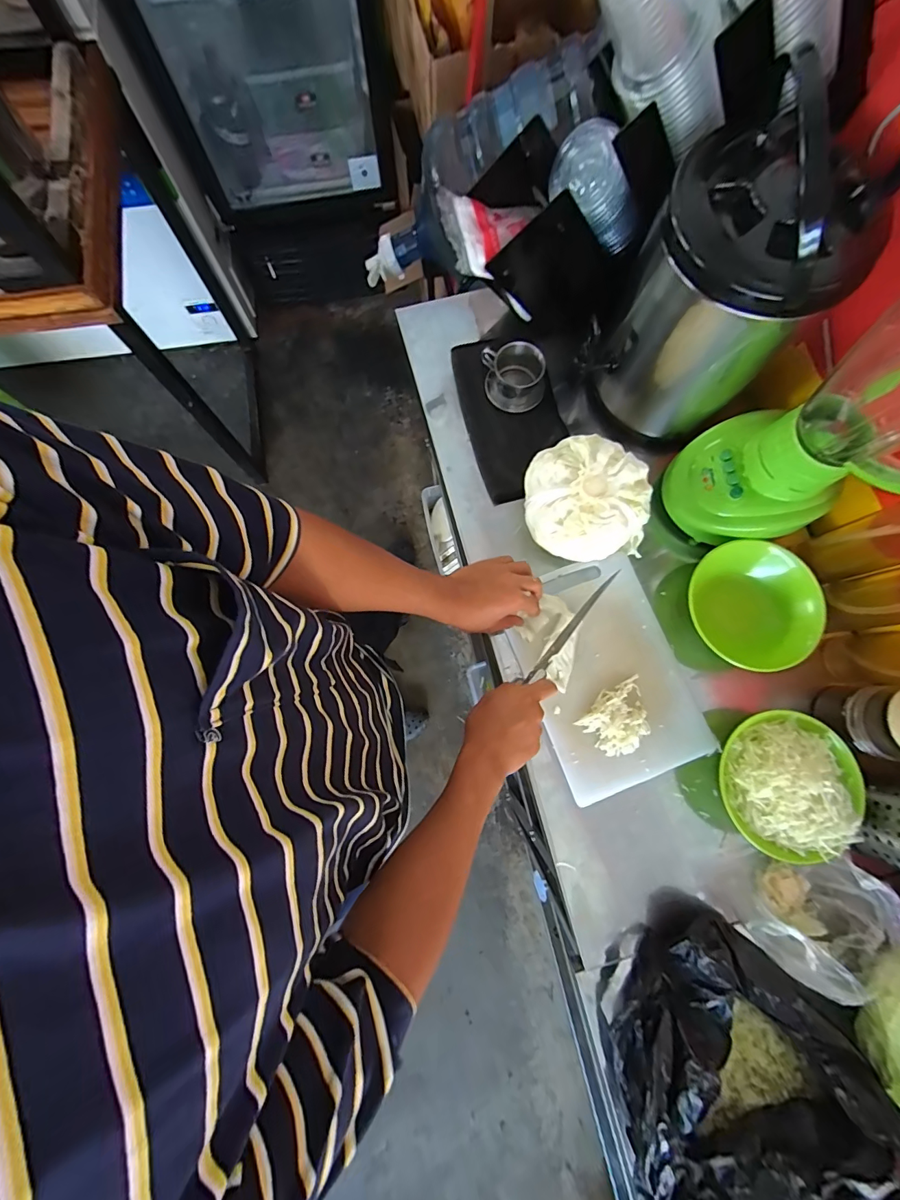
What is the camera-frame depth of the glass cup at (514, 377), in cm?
66.7
